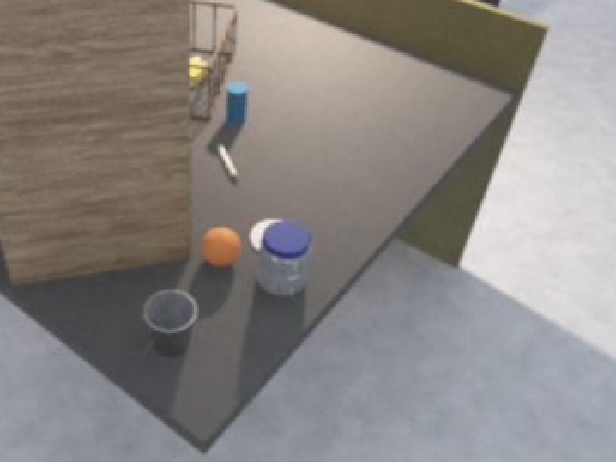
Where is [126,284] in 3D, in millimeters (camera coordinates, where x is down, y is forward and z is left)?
(90, 1134, 304)

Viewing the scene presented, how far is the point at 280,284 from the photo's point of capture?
113.2 cm

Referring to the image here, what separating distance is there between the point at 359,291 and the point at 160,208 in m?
1.023

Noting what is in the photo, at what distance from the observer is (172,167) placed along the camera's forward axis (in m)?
1.039

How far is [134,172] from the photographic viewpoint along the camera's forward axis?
1022mm

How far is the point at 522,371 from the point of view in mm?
1889

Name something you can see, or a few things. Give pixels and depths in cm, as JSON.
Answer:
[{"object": "jar", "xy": [283, 258], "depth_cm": 109.4}, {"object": "cup", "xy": [170, 316], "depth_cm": 106.4}]

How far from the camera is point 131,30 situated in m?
0.858

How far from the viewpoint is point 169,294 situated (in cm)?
103.8

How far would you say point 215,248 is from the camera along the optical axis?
114.7 centimetres

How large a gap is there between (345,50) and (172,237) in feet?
2.742

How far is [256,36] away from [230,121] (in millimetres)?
396

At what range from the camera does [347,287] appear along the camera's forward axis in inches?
47.44

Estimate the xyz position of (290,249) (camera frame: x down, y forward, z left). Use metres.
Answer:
(0.030, 1.092, 0.028)

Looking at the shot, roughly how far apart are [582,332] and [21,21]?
171.5 cm
